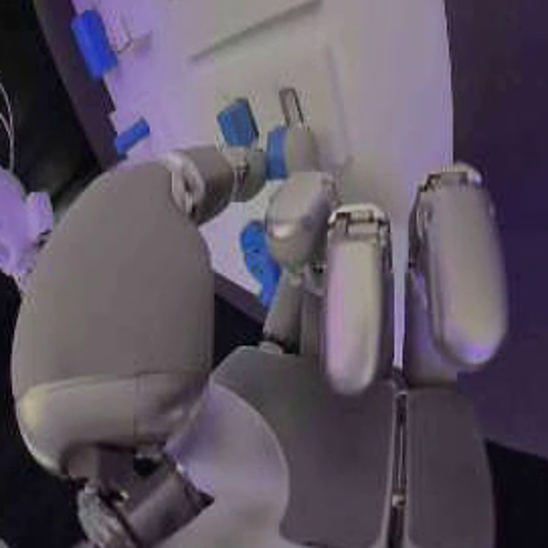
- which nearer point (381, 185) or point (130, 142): point (381, 185)
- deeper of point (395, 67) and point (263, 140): point (263, 140)
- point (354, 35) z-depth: 9.3 centimetres
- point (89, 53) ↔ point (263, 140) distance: 22.0 centimetres
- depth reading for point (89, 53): 19.9 centimetres
